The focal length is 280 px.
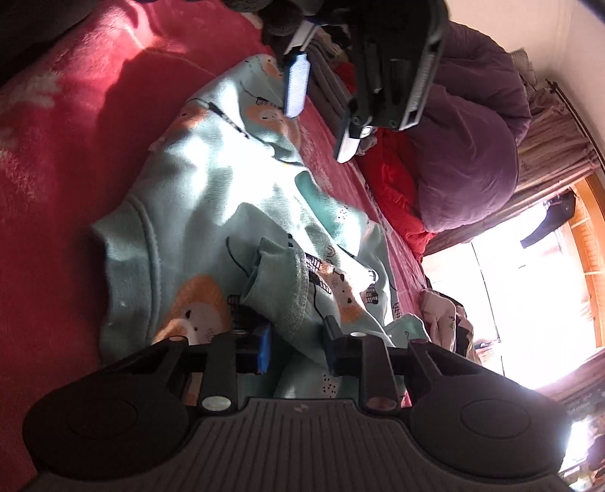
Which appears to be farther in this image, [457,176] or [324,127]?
[457,176]

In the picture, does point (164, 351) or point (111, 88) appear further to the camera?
point (111, 88)

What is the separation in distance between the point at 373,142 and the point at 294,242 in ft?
1.441

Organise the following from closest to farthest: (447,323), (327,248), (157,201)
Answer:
(157,201), (327,248), (447,323)

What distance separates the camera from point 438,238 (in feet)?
6.820

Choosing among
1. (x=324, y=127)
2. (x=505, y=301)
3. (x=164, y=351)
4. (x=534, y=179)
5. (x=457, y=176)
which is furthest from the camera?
(x=505, y=301)

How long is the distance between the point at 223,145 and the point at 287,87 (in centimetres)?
6.8

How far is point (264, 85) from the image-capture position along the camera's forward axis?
29.6 centimetres

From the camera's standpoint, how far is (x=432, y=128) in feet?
1.934

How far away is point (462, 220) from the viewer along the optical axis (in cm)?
73.5

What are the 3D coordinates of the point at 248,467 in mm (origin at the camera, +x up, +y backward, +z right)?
(-36, -38, -8)

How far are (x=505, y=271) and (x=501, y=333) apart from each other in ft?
2.514

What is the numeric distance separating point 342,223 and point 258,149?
0.115 metres

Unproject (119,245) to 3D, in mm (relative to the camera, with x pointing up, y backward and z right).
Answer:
(4, -95, -70)

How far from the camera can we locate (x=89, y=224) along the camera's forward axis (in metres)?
0.099

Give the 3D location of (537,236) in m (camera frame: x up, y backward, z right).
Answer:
(0.189, -2.089, 2.437)

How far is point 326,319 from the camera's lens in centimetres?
13.1

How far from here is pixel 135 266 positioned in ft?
0.329

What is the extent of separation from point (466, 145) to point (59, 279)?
0.738 m

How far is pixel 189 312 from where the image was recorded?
0.124 metres

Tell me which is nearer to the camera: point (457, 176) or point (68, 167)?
point (68, 167)

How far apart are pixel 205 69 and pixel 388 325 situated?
0.346 m

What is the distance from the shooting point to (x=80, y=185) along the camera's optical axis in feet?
0.325
